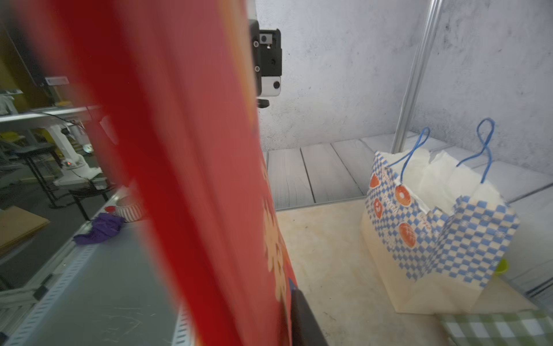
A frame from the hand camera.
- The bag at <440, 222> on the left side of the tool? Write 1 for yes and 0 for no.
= 0
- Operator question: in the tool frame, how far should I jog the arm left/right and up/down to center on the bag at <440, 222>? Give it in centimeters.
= right by 27.6 and down by 10.9
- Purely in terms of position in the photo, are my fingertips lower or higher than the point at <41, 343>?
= higher
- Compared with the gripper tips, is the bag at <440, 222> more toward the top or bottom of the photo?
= top
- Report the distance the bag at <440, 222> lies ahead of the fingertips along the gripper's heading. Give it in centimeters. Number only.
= 20.0
